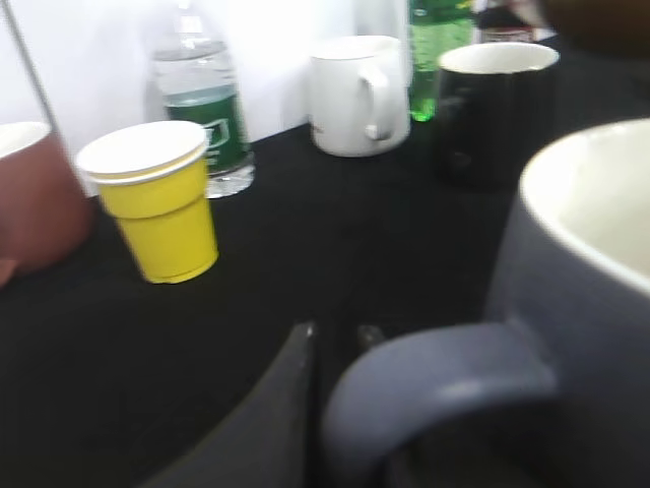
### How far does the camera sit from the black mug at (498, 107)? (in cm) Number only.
33.4

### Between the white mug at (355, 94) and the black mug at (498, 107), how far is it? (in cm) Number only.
12.1

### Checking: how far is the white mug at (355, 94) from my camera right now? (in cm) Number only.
41.0

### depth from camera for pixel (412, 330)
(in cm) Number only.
24.8

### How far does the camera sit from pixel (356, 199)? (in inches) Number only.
14.7

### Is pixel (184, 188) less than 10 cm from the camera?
No.

